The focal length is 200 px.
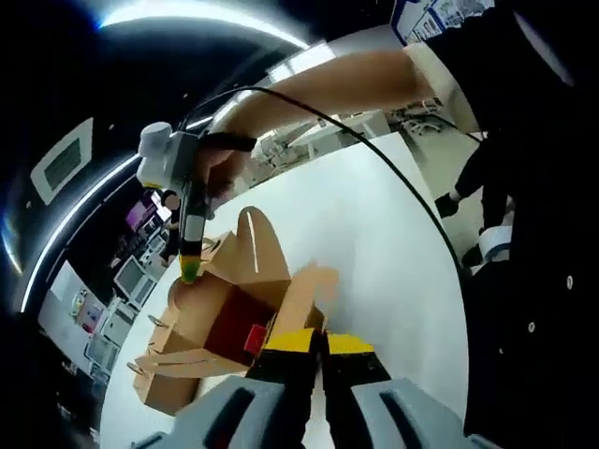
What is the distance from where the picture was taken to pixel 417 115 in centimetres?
256.7

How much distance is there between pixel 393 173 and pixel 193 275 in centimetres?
45.0

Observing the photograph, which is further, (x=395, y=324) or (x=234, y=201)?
(x=234, y=201)

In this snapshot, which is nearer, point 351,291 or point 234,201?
point 351,291

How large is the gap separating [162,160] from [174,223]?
241.6 centimetres

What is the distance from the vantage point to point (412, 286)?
0.209 metres

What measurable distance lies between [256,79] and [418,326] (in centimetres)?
532.0

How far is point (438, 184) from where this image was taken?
4.853 feet

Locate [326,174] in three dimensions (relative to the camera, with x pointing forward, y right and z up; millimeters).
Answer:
(628, 38, 215)

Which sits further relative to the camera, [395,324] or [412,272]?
[412,272]

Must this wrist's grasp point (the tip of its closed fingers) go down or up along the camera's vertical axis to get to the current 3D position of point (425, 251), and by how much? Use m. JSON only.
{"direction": "up", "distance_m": 0.035}

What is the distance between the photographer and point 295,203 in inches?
22.15

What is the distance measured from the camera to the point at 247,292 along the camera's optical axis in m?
0.237

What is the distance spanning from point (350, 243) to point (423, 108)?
3.407 metres

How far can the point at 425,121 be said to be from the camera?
8.263 ft

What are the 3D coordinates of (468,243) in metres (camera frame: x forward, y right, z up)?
(0.909, 0.907, -0.025)

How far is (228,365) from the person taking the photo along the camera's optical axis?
14.8 cm

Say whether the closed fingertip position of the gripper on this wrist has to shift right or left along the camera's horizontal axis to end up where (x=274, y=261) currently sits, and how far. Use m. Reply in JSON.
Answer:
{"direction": "left", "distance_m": 0.040}

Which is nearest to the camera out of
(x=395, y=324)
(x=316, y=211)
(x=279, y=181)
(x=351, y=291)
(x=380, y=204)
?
(x=395, y=324)

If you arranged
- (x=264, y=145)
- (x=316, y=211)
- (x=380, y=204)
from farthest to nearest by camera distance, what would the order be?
(x=264, y=145) → (x=316, y=211) → (x=380, y=204)

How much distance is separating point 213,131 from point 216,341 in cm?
24.9

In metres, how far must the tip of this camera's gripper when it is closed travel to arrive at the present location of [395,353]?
0.111

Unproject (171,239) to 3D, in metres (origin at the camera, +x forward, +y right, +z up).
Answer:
(2.001, -1.785, -0.005)

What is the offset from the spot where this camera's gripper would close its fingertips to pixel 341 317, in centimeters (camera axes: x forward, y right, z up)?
(10.2, 3.5, -4.4)

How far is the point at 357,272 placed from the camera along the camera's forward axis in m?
0.268

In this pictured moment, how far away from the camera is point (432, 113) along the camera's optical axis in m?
2.467

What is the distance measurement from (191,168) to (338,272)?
0.233 meters
